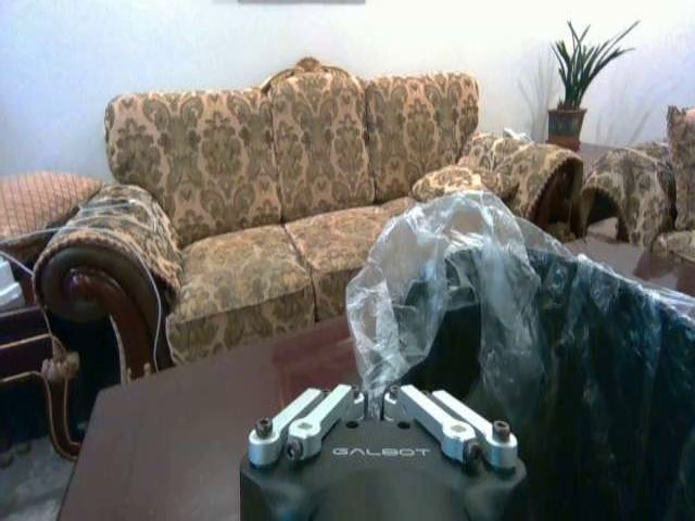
### Tell me the distance from the viewpoint to point (622,76).
(A) 2.91 metres
(B) 1.47 metres
(C) 5.76 metres
A

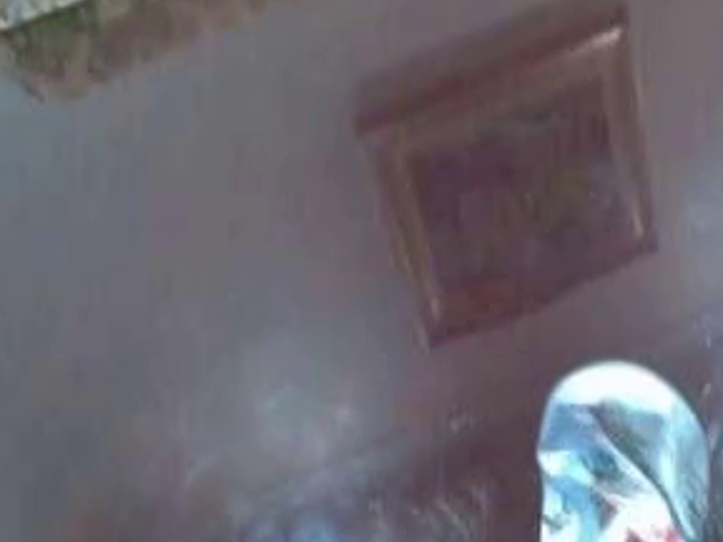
### Tell me the distance from the viewpoint to point (423,131).
(A) 1.60 metres
(B) 0.51 metres
(C) 2.84 metres
(D) 0.90 metres
B

